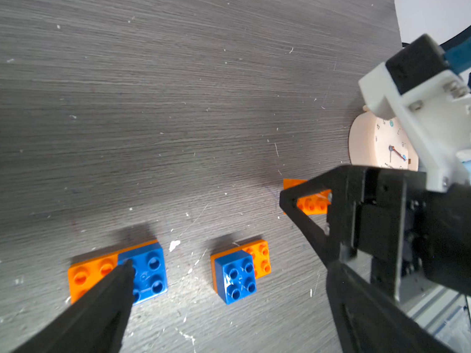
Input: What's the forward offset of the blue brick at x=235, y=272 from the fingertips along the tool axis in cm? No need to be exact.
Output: Around 6 cm.
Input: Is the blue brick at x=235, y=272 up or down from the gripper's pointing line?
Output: Down.
